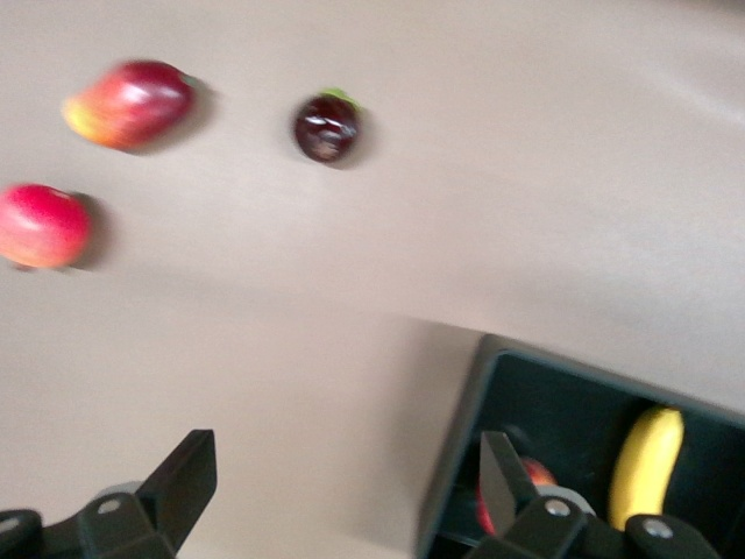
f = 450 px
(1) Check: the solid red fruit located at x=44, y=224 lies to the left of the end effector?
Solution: yes
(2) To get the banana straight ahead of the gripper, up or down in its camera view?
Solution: down
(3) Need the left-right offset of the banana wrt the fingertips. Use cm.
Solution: right by 26.0 cm
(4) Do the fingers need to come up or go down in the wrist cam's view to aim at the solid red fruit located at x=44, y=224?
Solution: up
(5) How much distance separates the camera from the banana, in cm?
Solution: 41.1 cm
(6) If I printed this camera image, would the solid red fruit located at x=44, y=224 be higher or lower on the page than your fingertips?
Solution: higher
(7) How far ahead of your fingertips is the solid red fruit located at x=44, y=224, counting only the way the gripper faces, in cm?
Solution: 25.5 cm
